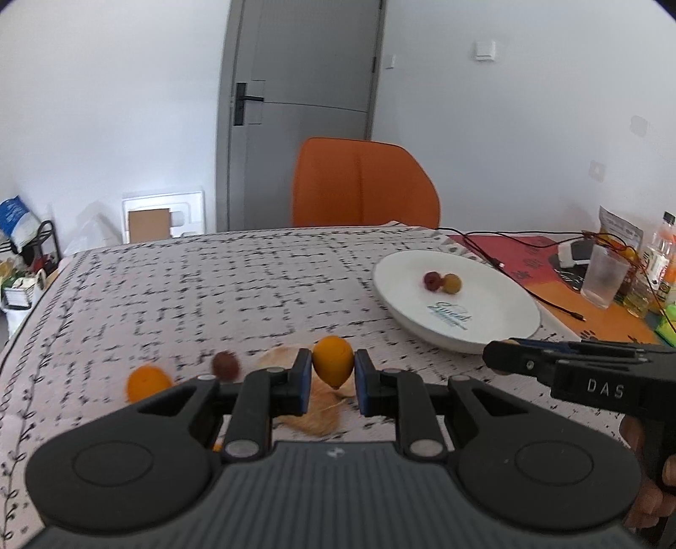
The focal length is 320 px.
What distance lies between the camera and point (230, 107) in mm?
1364

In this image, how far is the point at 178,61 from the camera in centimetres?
114.2

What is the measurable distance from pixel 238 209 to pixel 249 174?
0.203m

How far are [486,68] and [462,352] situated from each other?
1.145m

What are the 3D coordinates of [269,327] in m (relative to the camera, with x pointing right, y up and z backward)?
(-0.064, -0.044, -0.301)

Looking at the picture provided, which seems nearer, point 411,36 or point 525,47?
point 525,47

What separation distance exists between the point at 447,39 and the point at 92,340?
1.542m

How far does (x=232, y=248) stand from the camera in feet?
1.493

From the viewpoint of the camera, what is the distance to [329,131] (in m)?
1.627

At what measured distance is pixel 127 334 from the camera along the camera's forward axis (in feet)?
0.838

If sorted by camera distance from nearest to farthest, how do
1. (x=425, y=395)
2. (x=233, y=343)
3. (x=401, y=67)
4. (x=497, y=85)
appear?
(x=425, y=395)
(x=233, y=343)
(x=497, y=85)
(x=401, y=67)

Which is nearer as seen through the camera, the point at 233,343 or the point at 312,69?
the point at 233,343

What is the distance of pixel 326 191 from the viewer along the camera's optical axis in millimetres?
781

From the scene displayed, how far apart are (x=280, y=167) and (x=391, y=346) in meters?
1.536

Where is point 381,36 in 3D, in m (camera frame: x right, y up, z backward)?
(0.270, 1.439, -1.413)

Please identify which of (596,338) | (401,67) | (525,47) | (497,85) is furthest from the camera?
(401,67)

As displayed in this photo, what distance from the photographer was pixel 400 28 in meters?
1.266

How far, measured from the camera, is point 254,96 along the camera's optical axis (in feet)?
4.535

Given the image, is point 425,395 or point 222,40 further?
point 222,40

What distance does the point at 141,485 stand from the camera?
0.041 m

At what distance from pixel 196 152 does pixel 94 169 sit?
23.02 inches

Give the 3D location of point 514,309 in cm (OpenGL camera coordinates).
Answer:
(22.1, -3.4, -34.1)

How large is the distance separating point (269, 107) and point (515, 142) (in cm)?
119.8
